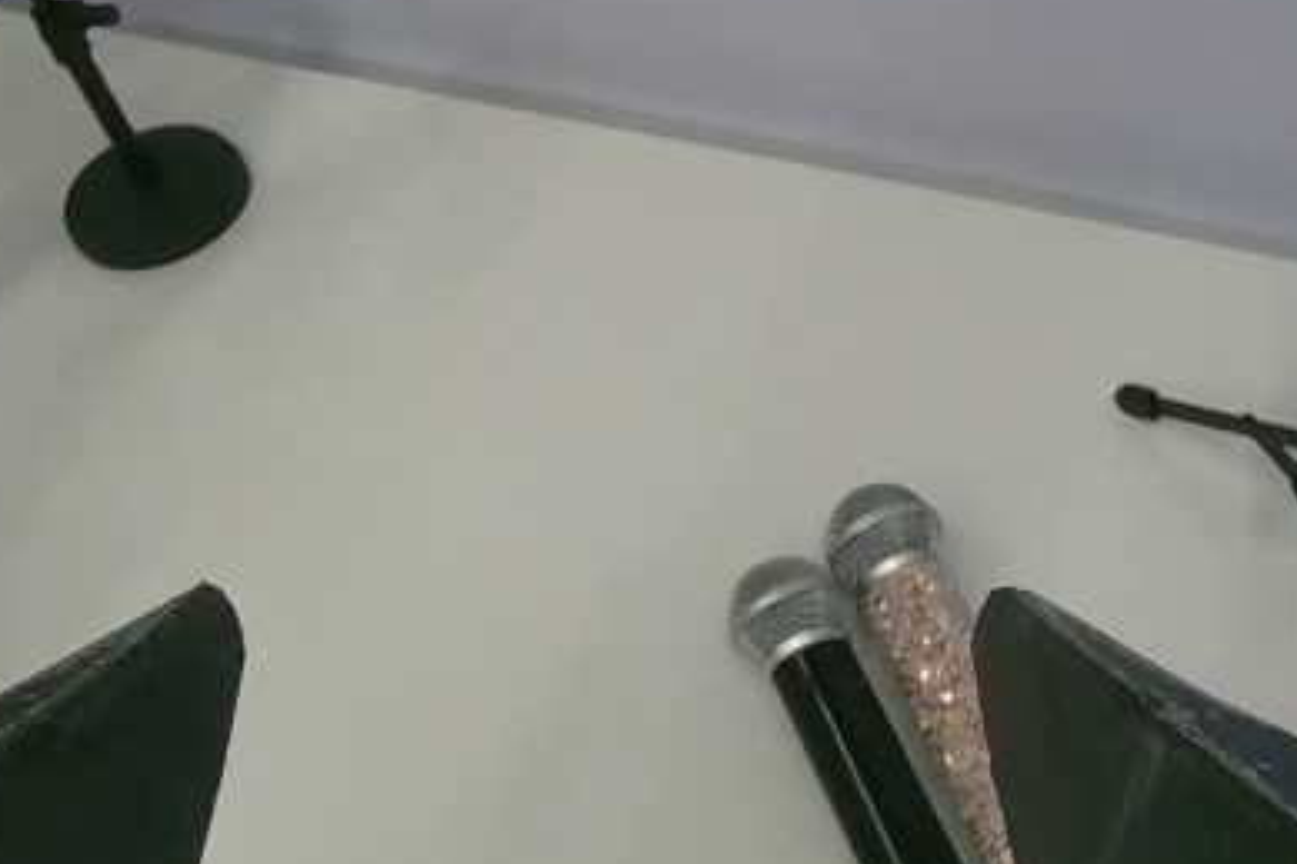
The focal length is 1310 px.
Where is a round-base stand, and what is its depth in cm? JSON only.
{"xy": [128, 221], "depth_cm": 78.5}
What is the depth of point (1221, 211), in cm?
69.9
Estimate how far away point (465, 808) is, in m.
0.543
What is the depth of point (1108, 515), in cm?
58.7
